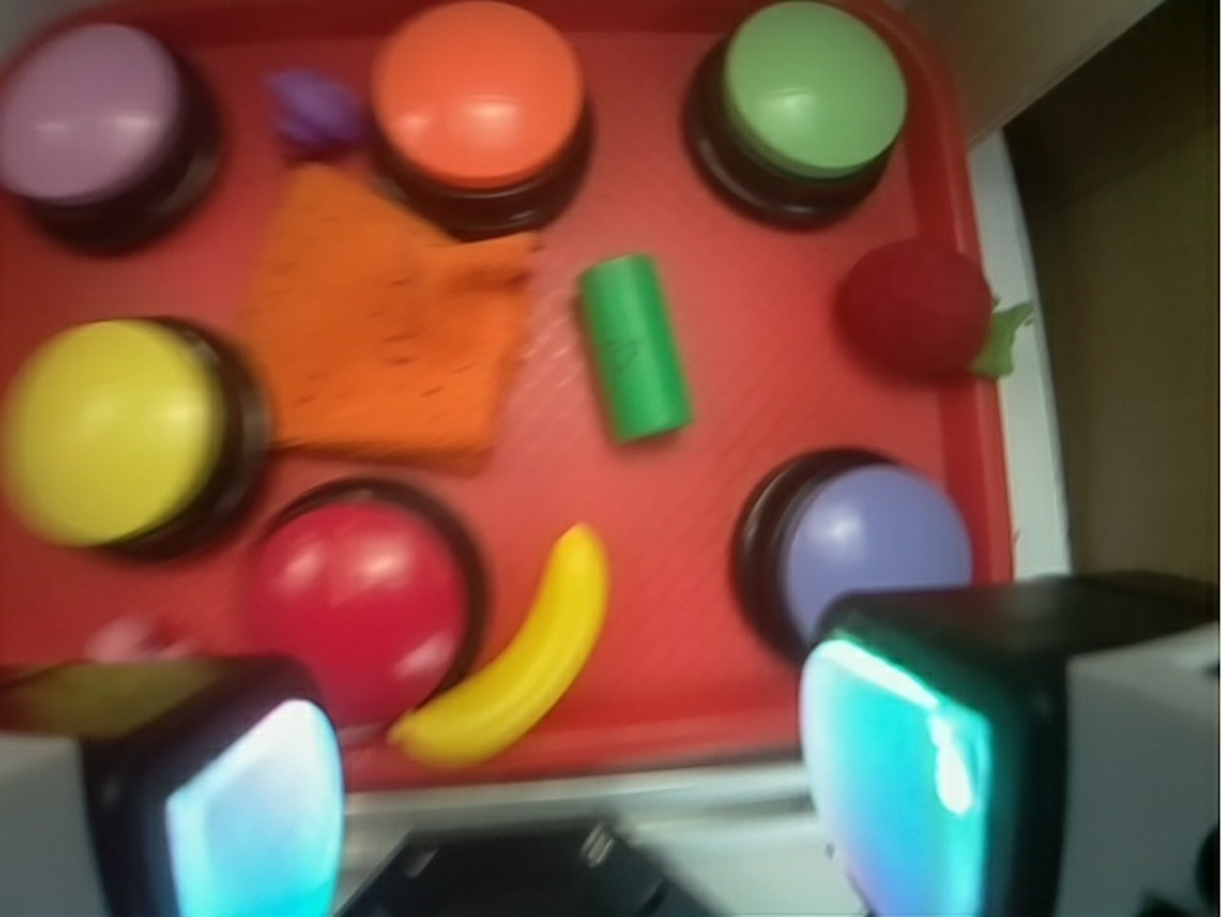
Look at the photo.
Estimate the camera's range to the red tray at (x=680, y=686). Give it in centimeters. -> 23.7cm.
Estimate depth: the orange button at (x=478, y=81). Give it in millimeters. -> 212mm.
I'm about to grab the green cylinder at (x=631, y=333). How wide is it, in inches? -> 1.1in.
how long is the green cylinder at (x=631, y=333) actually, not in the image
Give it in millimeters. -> 63mm.
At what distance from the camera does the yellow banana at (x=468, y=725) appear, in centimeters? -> 20.8cm.
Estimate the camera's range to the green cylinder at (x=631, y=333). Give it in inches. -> 8.6in.
